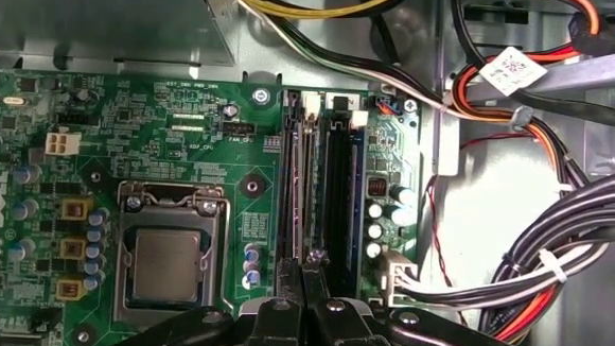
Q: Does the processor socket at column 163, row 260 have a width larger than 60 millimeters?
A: no
